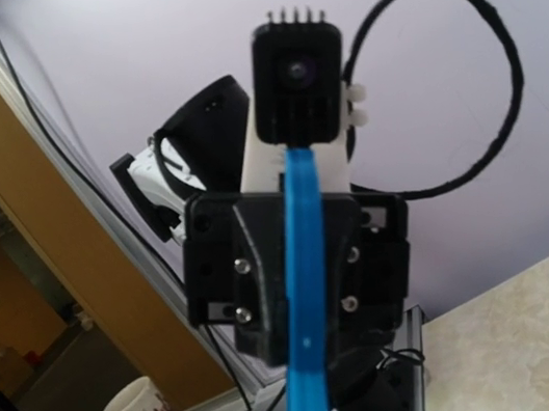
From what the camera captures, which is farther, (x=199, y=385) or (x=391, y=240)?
(x=199, y=385)

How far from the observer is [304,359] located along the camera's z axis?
121mm

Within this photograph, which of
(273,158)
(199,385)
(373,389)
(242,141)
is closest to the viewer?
(273,158)

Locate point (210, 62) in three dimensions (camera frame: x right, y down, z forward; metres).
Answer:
(-0.084, -0.188, 0.680)

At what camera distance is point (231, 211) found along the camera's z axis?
0.760 ft

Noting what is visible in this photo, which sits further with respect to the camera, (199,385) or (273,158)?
(199,385)

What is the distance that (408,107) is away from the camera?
0.643m

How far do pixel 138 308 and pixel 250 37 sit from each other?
1144 millimetres

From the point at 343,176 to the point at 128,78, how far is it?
0.551m

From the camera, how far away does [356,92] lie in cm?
23.4

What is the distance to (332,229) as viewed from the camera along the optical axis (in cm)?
20.1

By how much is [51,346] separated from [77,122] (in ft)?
13.902

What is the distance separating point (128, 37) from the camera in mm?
693

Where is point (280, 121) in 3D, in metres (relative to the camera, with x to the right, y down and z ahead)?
(0.002, -0.034, 0.217)

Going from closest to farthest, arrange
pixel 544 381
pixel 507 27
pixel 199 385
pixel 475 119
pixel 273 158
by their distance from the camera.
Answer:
pixel 273 158
pixel 544 381
pixel 507 27
pixel 475 119
pixel 199 385

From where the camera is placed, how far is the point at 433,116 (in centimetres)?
64.0

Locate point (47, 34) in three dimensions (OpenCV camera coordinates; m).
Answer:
(-0.332, -0.250, 0.719)

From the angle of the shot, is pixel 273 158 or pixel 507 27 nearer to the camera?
pixel 273 158

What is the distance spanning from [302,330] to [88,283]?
157.1 centimetres

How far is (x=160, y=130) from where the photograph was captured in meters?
0.305

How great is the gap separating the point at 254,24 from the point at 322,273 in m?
0.580

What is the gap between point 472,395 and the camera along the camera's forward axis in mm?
508

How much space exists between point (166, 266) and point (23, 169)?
2.752ft
